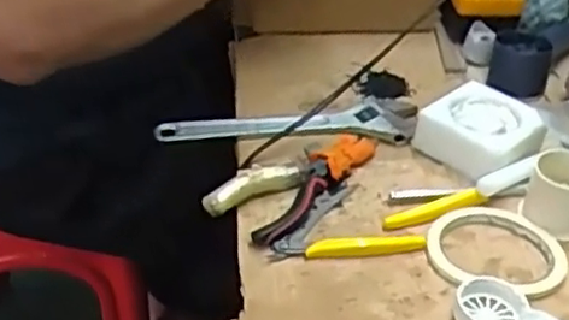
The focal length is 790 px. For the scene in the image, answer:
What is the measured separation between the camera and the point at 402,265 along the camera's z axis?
0.588 m

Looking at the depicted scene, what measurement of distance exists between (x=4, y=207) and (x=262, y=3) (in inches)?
14.93

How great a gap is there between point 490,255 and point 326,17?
328 millimetres

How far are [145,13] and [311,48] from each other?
230mm

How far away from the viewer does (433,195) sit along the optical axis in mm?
638

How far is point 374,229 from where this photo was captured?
24.32 inches

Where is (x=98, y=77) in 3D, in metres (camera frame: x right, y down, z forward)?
(-0.168, -0.075, 0.720)

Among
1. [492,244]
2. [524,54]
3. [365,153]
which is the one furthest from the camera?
[524,54]

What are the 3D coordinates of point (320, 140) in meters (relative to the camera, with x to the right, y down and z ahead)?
(0.031, -0.017, 0.682)

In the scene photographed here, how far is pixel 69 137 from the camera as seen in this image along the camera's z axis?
80.4cm

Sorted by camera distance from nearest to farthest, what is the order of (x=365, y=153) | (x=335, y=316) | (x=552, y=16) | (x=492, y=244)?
1. (x=335, y=316)
2. (x=492, y=244)
3. (x=365, y=153)
4. (x=552, y=16)

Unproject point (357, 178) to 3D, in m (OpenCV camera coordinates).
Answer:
(0.060, 0.015, 0.652)

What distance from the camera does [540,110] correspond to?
0.678 metres

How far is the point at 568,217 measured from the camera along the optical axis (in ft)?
1.994

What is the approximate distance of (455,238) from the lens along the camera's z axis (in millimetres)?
605

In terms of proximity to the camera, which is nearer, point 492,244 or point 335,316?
point 335,316

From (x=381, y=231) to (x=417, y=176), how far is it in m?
0.071

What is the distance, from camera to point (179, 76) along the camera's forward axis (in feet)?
2.351

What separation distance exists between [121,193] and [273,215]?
28.3 centimetres

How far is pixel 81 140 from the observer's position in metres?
0.802

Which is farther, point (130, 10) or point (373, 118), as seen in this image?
point (373, 118)

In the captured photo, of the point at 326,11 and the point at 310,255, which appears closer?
the point at 310,255

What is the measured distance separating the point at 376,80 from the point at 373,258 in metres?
0.228
